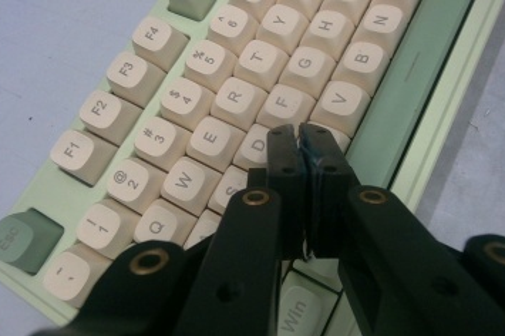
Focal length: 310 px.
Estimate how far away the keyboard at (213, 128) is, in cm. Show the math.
Actual span ≈ 19.4 cm
Endpoints: (26, 189), (484, 41)
Apparent span = sqrt((484 - 26)^2 + (189 - 41)^2) = 481 px
Depth = focal length * actual span / apparent span = 310 * 19.4 / 481 = 12.5 cm
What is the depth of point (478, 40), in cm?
12.0
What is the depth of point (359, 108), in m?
0.112
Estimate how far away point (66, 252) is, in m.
0.108
